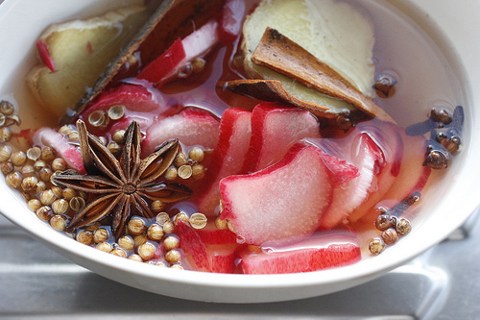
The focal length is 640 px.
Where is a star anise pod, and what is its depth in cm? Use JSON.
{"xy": [120, 179], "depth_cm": 14.4}
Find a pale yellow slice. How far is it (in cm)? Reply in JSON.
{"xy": [81, 56], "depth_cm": 15.7}
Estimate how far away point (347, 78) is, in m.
0.158
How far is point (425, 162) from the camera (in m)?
0.149
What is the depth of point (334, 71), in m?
0.155
